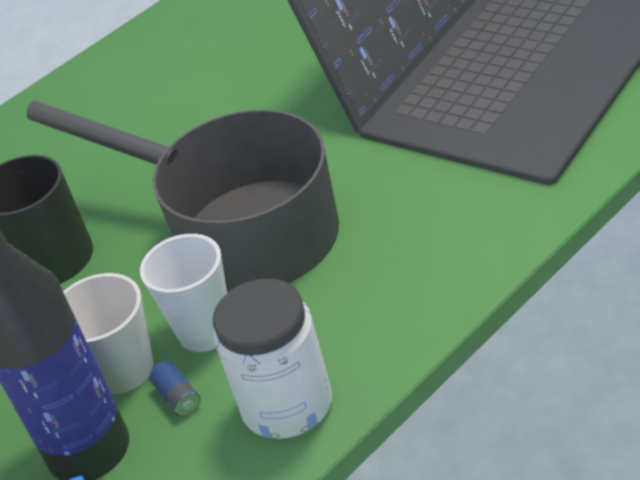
**Give me the range from the camera to the jar at (272, 358). Use centimetres. Reply in plain English.**
The camera is 95.5 centimeters from the jar at (272, 358).

**Give me the range from the camera to the cup at (104, 314). Use centimetres. Reply in plain English.**
The camera is 111.6 centimeters from the cup at (104, 314).

**Give me the range from the camera to the laptop at (477, 74). Use centimetres. Reply in plain English.**
The camera is 133.4 centimeters from the laptop at (477, 74).

**Give me the range from the camera to the mug at (46, 220). Use centimetres. Reply in plain English.**
The camera is 117.8 centimeters from the mug at (46, 220).

**Give me the range from the camera to the spot at (110, 282). Use centimetres. Reply in plain English.**
The camera is 109.6 centimeters from the spot at (110, 282).

